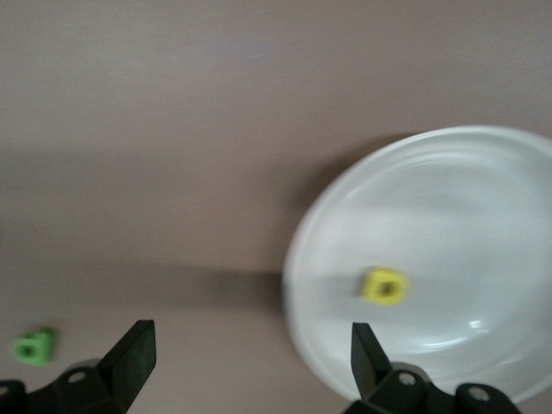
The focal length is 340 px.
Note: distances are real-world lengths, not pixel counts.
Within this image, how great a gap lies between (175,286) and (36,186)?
11.6cm

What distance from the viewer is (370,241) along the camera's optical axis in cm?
21.9

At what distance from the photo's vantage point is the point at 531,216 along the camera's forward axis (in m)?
0.21

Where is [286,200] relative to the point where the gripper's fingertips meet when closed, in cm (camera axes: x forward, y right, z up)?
(5.6, 1.6, 6.5)

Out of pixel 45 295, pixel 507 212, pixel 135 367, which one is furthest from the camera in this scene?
pixel 45 295

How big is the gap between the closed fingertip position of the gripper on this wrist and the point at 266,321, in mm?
84

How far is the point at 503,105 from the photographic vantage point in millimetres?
198

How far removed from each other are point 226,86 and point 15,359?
27.0 centimetres

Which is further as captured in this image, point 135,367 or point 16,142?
point 16,142

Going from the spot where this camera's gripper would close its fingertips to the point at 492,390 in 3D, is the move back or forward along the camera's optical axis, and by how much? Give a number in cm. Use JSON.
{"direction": "back", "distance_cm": 6.8}

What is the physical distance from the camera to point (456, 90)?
0.20 m

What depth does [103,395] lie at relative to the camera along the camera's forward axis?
99 millimetres

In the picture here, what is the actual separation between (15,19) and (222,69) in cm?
12.5

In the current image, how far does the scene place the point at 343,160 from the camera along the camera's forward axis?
0.21m

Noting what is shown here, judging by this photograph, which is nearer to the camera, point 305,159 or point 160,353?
point 305,159

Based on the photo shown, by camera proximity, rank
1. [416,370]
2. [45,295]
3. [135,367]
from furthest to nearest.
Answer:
1. [45,295]
2. [135,367]
3. [416,370]

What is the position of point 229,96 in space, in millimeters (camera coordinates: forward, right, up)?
(204, -30, 69)

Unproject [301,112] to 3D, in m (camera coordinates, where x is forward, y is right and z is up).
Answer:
(0.204, 0.014, 0.059)

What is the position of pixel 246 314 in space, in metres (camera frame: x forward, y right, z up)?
(0.243, -0.023, -0.077)

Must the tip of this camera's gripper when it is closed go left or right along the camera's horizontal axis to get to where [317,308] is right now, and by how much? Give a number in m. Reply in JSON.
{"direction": "right", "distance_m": 0.038}

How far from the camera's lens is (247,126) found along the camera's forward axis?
0.682 ft

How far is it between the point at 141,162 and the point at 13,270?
131 mm

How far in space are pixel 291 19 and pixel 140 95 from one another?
10.2cm

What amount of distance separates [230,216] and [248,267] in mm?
39

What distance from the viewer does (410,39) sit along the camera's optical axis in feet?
0.63

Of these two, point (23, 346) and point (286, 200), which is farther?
point (23, 346)

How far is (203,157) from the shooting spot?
214 mm
